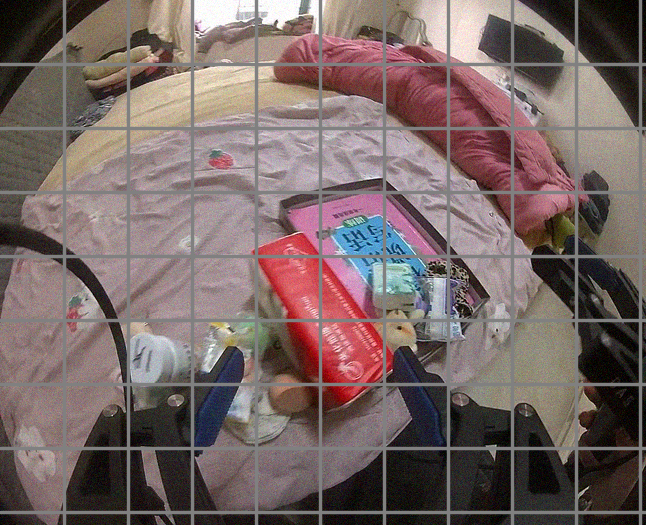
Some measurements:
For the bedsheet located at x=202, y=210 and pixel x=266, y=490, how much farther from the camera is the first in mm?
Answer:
~184 millimetres
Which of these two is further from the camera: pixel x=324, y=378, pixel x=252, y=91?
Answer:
pixel x=252, y=91
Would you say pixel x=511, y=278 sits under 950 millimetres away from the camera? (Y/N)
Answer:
Y
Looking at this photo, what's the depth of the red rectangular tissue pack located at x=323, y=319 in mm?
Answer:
~225 millimetres
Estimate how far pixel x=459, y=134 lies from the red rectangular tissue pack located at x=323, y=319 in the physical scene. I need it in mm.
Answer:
~721 millimetres
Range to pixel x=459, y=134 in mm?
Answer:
~564 millimetres
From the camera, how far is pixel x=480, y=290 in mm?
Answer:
~352 millimetres
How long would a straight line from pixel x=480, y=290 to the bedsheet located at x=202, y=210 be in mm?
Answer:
~495 millimetres
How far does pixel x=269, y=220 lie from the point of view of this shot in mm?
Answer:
~384 millimetres
